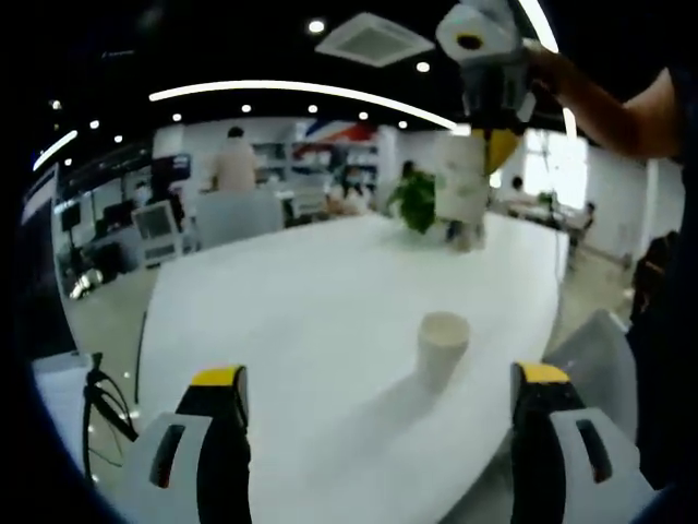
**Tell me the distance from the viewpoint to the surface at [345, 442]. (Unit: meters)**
0.235

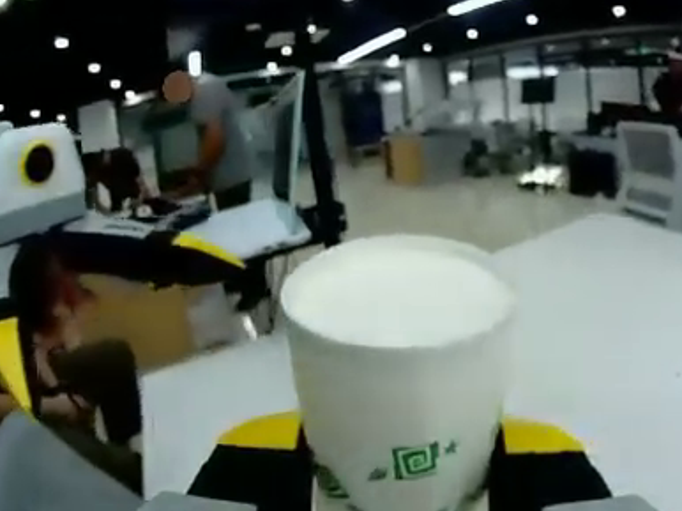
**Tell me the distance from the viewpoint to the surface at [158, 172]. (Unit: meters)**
6.106

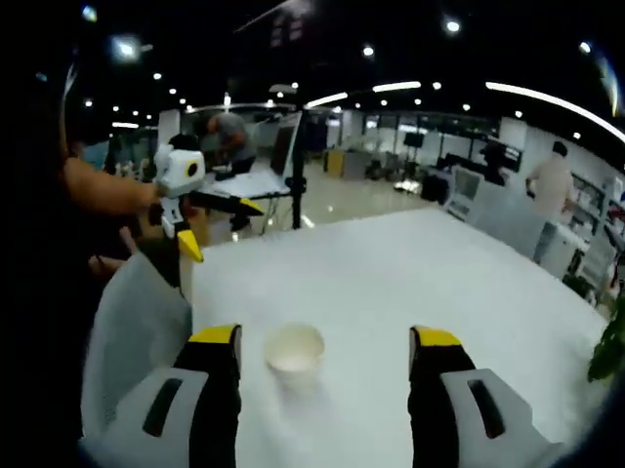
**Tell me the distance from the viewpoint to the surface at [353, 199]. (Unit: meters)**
3.861

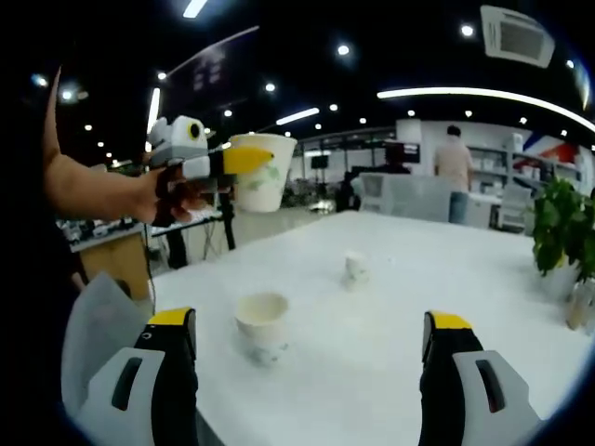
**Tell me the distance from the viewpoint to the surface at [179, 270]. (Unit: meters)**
0.543

